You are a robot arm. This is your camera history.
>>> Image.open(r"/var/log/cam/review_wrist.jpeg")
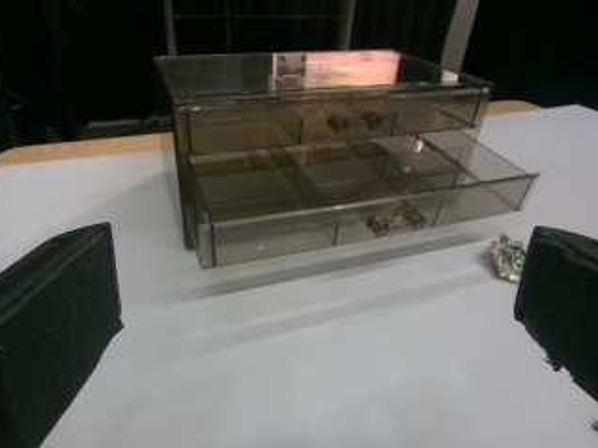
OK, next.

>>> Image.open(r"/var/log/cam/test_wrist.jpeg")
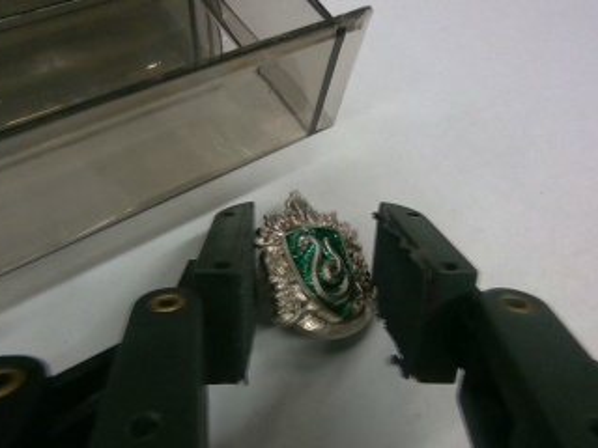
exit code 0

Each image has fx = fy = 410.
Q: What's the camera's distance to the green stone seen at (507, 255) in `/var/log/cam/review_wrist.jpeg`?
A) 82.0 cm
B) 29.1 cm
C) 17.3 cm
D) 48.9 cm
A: B
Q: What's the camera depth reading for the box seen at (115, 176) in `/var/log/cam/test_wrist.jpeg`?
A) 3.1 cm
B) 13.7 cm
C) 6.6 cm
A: C
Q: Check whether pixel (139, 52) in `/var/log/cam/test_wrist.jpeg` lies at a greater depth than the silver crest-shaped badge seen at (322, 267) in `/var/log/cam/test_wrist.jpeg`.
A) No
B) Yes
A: B
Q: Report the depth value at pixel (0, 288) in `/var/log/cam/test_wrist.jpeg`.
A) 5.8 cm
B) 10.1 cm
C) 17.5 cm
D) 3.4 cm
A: B
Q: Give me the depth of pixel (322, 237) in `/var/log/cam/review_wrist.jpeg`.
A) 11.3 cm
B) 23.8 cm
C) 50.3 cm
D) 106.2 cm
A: B
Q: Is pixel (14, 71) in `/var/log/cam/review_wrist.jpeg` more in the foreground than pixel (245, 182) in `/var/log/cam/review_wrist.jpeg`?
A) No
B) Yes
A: A
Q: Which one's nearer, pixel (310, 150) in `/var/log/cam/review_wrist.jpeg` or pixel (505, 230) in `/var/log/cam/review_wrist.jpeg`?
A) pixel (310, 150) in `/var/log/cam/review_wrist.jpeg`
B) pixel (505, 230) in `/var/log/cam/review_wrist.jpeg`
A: A
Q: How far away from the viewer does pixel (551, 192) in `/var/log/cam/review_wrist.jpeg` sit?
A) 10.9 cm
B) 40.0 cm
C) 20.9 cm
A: B
